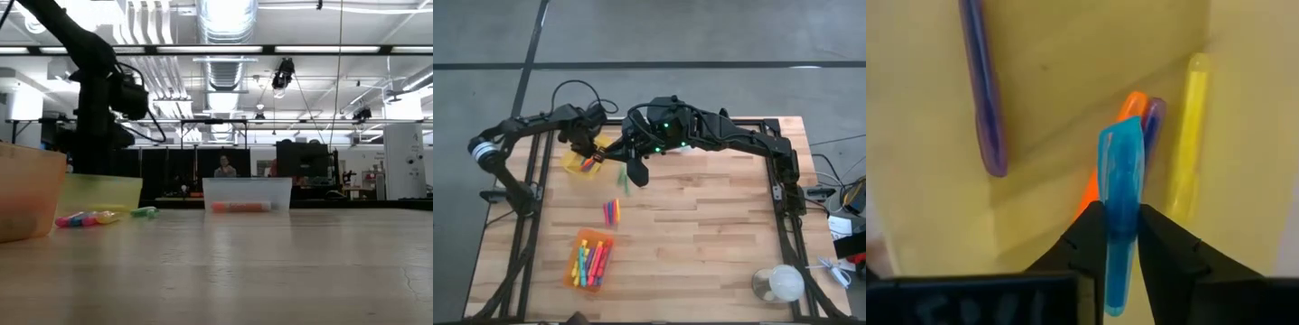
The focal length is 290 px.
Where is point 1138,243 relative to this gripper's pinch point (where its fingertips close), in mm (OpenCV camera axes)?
(3, 7, -13)

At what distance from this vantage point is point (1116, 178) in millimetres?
97

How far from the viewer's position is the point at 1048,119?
14.8 cm

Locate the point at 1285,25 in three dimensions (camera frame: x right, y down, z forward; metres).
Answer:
(0.092, -0.062, 0.127)

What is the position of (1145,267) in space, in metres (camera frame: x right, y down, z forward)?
(0.020, 0.032, 0.089)

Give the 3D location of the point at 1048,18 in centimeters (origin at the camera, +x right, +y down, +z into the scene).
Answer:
(-1.5, -6.4, 13.2)

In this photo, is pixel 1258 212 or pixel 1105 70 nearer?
pixel 1105 70

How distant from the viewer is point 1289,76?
13.4 cm

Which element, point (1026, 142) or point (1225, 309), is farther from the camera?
point (1026, 142)

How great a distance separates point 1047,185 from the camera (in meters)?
0.160

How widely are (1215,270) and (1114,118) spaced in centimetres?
9.8

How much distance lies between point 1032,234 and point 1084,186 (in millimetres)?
43

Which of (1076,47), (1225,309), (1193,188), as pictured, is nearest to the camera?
(1225,309)

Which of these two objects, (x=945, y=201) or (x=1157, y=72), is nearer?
(x=1157, y=72)

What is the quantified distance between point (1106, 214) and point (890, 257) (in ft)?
0.514

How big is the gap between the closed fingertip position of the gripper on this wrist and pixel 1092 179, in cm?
4.9

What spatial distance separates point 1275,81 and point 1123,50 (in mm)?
75

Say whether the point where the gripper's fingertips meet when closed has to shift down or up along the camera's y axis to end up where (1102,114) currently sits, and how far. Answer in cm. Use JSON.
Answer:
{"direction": "up", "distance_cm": 4.4}

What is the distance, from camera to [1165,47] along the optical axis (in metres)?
0.133

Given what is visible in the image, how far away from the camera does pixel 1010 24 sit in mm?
134

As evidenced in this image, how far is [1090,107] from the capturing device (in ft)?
0.474

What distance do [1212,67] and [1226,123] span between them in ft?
0.095

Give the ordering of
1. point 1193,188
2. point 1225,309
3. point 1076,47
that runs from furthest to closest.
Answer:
point 1193,188, point 1076,47, point 1225,309

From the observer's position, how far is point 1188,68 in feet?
0.444

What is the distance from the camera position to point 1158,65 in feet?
0.446

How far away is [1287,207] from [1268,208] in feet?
0.033

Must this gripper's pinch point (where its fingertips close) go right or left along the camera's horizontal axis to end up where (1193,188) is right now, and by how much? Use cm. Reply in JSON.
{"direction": "right", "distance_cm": 4.5}
